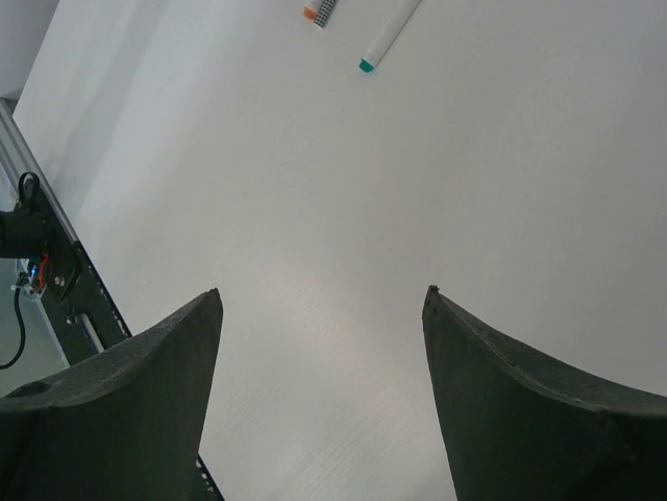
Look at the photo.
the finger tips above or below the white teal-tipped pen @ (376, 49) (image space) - below
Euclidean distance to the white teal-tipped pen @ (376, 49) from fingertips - 0.279 m
